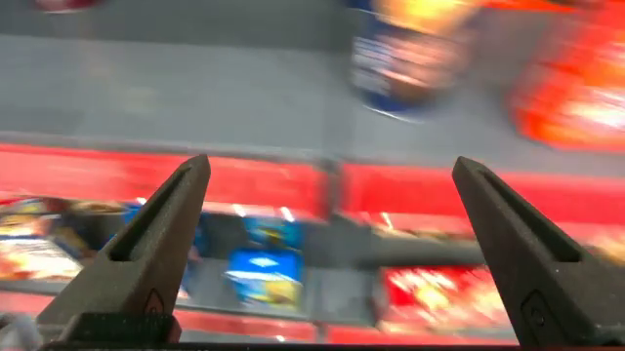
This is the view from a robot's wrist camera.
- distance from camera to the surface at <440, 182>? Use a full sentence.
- The surface at <440, 182> is at a depth of 8.5 in.
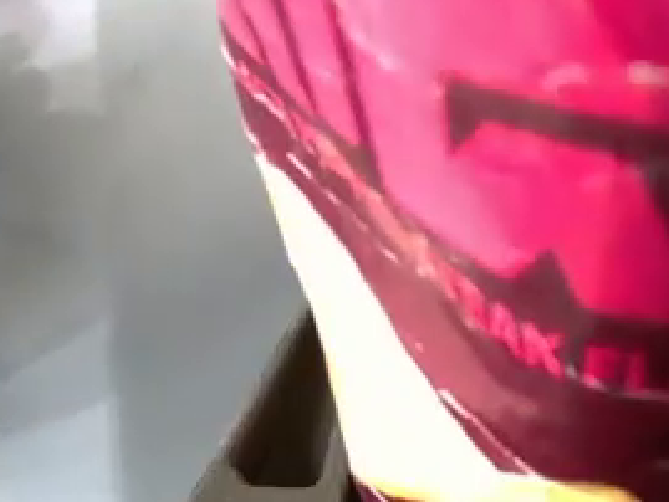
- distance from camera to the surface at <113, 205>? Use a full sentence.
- The surface at <113, 205> is at a depth of 9.8 in.
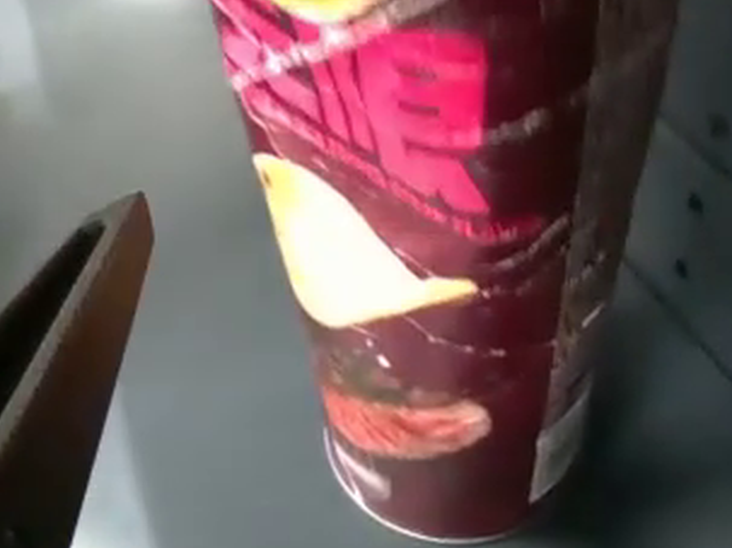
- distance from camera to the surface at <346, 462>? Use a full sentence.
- The surface at <346, 462> is at a depth of 7.5 in.
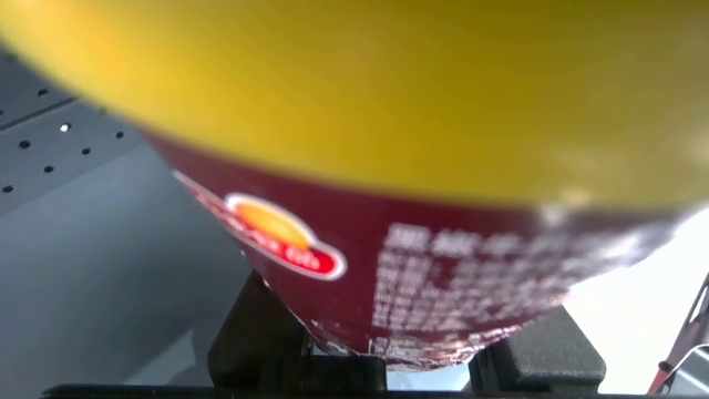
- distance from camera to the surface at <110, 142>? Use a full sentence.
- The surface at <110, 142> is at a depth of 9.7 in.
